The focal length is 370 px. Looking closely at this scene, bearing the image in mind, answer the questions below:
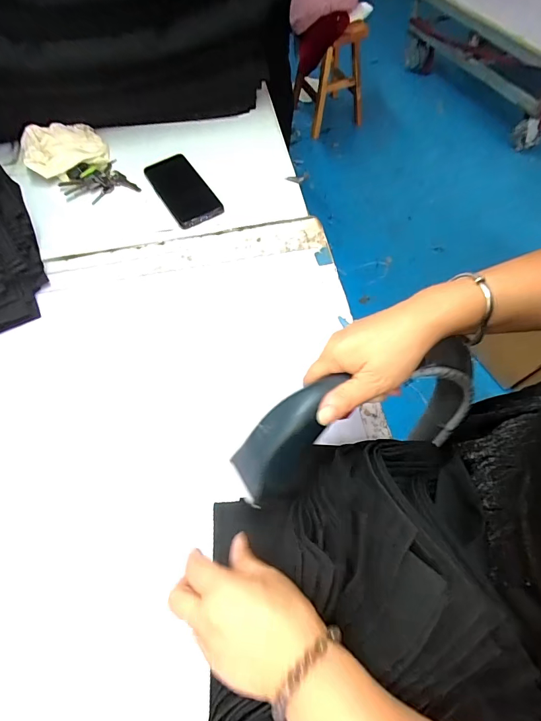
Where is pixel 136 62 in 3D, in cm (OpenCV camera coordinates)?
(-22.0, -49.1, 61.3)

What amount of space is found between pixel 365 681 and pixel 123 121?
2.897 ft

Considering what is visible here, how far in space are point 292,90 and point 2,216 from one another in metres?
2.117

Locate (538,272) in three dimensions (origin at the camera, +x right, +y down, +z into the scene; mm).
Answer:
(216, -71, 300)

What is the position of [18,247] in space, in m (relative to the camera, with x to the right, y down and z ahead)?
(-0.343, -0.154, 0.508)

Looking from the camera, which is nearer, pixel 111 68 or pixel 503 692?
pixel 503 692

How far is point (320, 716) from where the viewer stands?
0.775ft

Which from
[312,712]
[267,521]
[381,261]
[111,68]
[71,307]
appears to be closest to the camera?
[312,712]

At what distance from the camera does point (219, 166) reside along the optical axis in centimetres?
80.8

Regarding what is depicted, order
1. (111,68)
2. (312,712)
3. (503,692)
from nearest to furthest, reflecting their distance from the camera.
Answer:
(312,712), (503,692), (111,68)

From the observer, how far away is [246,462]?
34.0 centimetres

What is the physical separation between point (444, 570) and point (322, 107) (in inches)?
100.20

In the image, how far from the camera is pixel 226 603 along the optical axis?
28.1cm

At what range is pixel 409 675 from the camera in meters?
0.269

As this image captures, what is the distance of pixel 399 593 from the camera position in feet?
0.899

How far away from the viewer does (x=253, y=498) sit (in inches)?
13.05

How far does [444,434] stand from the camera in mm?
471

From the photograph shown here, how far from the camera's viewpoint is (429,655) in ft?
0.860

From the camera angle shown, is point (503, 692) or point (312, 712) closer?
point (312, 712)

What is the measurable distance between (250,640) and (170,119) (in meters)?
0.817

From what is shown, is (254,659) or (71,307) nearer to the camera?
(254,659)

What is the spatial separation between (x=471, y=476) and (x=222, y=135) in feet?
2.458

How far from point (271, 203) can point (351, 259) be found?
99.2 cm
